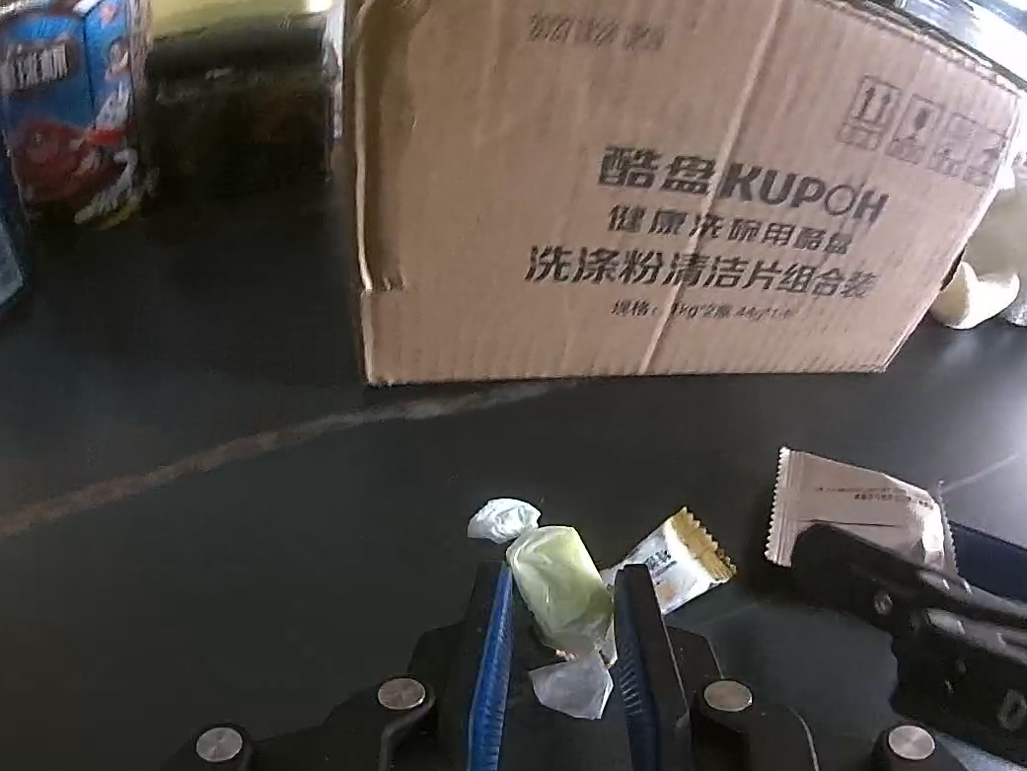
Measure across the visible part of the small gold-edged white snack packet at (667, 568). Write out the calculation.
Physical span ≈ 2.2 cm
Edges: (643, 539), (692, 598)
Span in pixels = √((692 - 643)² + (598 - 539)²) = 77 px
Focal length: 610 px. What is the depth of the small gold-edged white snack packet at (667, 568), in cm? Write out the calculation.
Depth = focal length · physical span / span in pixels = 610 · 2.2 / 77 = 17.4 cm
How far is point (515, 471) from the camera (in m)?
0.19
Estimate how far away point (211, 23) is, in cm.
26.9
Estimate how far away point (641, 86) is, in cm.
13.5
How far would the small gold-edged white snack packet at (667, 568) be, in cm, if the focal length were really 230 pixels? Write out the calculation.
Depth = focal length · physical span / span in pixels = 230 · 2.2 / 77 = 6.6 cm
